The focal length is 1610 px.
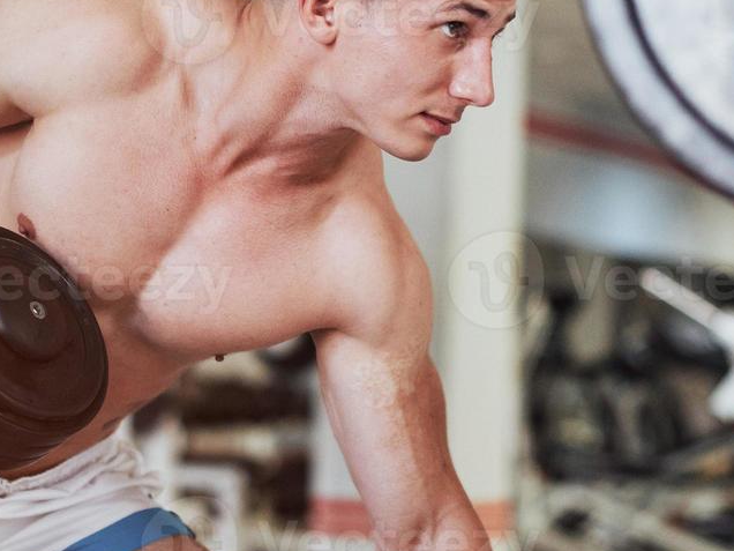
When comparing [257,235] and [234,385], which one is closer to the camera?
[257,235]

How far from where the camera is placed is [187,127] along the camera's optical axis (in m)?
1.78

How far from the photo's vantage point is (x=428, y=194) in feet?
22.1

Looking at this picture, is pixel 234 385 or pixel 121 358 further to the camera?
pixel 234 385

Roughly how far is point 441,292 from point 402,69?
504 cm

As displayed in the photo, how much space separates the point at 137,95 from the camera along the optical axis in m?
1.76

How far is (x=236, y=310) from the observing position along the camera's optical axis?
1.82 meters

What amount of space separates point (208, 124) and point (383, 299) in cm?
28

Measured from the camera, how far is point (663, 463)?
838 cm

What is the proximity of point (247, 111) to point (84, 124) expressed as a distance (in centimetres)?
18

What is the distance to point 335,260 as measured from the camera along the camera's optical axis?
6.02ft

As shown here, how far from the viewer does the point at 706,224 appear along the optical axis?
42.5 feet

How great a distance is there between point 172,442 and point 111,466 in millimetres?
4236

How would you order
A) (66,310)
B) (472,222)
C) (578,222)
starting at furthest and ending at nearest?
1. (578,222)
2. (472,222)
3. (66,310)

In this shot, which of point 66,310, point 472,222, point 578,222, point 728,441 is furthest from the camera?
point 578,222

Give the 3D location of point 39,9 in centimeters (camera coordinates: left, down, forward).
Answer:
(35, -29, 174)

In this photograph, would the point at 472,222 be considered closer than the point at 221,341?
No

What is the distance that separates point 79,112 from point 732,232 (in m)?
11.9

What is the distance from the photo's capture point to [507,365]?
692 cm

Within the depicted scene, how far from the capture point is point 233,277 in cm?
182

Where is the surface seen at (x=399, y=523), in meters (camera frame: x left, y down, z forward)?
(-0.04, 0.28, 1.83)

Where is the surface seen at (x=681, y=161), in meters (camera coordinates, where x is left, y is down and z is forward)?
(-0.25, -0.09, 1.32)

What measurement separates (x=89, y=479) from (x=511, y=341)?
17.0 feet
